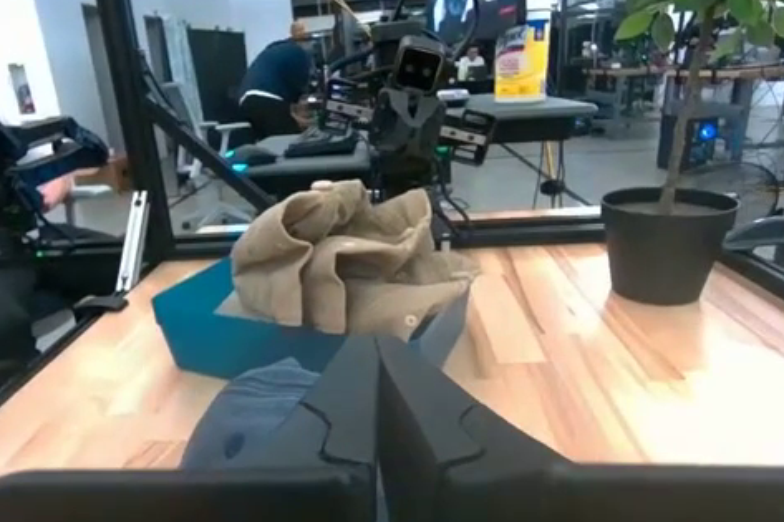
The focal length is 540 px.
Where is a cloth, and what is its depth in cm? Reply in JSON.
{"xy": [340, 270], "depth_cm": 40.4}
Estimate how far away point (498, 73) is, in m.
1.087
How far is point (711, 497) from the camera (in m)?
0.035
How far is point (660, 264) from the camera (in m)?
0.520
